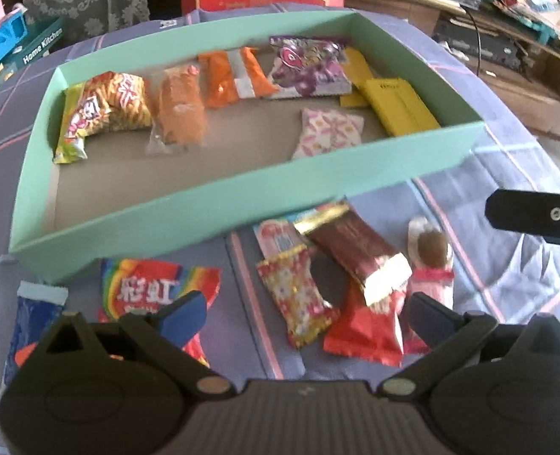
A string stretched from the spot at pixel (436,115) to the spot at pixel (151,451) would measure 34 cm.
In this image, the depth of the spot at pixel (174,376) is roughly 6 cm.
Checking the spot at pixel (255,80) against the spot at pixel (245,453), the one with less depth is the spot at pixel (245,453).
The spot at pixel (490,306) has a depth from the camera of 20 cm.
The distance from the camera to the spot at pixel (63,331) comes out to 7 cm.
